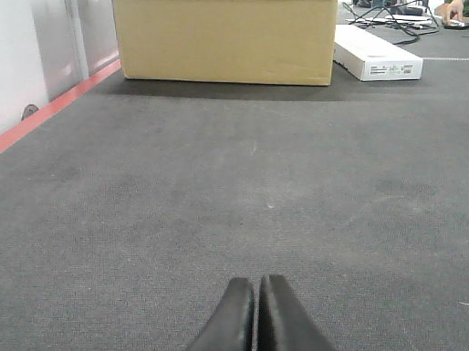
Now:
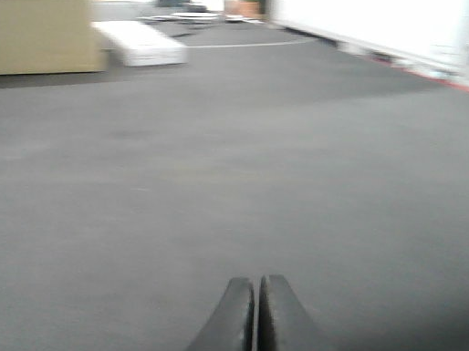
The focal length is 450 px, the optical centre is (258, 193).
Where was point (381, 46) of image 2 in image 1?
out of view
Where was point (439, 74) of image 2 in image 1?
out of view
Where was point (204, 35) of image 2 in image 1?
[430, 42]
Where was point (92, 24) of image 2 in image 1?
[334, 31]
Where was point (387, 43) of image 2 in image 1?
out of view
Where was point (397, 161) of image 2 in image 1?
out of view
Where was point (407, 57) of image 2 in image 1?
out of view
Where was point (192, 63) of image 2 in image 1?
[430, 80]
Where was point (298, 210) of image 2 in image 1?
out of view
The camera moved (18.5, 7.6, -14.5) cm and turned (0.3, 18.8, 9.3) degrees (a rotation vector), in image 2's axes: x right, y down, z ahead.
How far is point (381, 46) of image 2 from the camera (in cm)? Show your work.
In image 1: out of view, so can't triangulate
Estimated depth ≈ 137.4 cm
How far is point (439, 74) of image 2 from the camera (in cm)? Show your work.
In image 1: out of view, so can't triangulate
Estimated depth ≈ 115.8 cm
